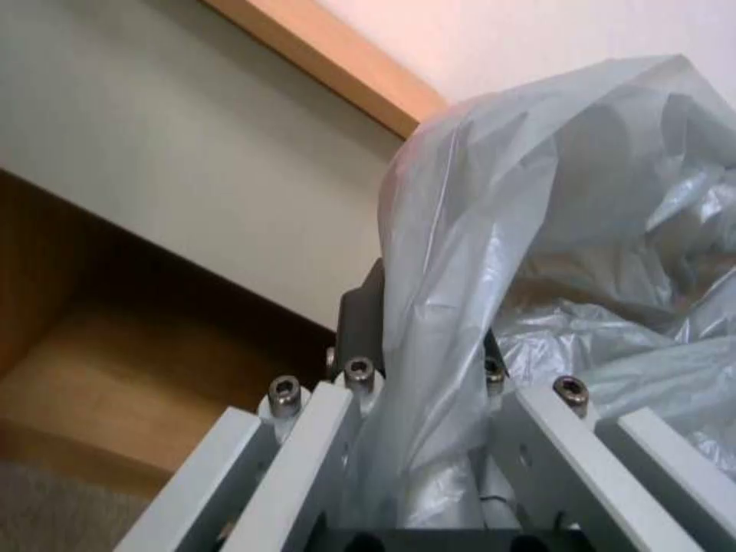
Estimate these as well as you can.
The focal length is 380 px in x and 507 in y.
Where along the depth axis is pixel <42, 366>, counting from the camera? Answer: Pixel <42, 366> sits 41.0 cm from the camera.
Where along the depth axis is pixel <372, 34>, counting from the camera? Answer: Pixel <372, 34> sits 54.3 cm from the camera.
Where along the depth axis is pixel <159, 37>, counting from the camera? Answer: Pixel <159, 37> sits 23.4 cm from the camera.
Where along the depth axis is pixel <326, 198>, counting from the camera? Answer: Pixel <326, 198> sits 28.4 cm from the camera.
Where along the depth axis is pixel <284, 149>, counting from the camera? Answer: Pixel <284, 149> sits 26.6 cm from the camera.
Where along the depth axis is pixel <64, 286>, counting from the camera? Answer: Pixel <64, 286> sits 44.1 cm from the camera.
